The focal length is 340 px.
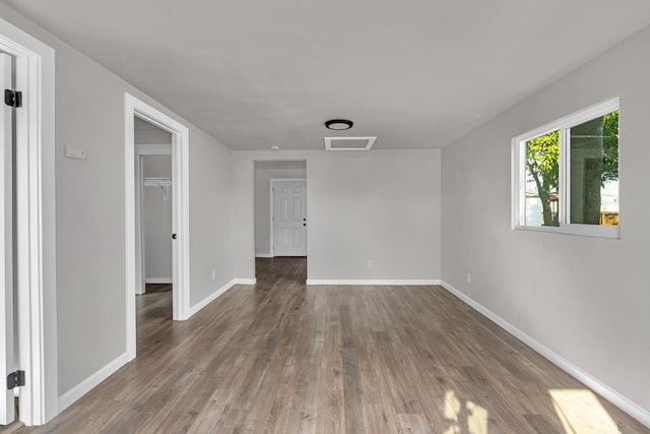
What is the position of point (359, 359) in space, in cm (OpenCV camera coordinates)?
(28, 115, 280)

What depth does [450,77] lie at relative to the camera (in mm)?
2682

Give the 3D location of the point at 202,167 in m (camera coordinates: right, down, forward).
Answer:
(-1.57, -0.64, 4.41)

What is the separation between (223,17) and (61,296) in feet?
6.22

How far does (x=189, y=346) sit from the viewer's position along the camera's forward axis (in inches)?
122

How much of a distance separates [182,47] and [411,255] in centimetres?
449

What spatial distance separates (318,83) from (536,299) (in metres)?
2.63

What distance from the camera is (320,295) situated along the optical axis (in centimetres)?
499

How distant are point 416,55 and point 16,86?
2380 mm

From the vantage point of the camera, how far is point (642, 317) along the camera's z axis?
199 centimetres

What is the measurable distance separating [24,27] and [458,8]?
7.57 feet

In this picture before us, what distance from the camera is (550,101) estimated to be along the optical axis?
280 cm

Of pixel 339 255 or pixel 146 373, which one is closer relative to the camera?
pixel 146 373

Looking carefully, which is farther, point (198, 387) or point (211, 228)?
point (211, 228)

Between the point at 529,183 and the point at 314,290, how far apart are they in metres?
3.26

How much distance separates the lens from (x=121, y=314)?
105 inches

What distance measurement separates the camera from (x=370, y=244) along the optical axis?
5.64 meters

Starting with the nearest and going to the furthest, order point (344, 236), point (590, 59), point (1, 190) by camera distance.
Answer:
point (1, 190)
point (590, 59)
point (344, 236)

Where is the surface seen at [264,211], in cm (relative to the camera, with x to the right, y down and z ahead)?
(-164, -14, 936)

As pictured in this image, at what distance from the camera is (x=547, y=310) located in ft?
9.37

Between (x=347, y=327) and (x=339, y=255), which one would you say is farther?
(x=339, y=255)

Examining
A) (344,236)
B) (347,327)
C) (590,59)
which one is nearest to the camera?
(590,59)

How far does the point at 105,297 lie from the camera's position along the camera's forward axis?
2.48 m
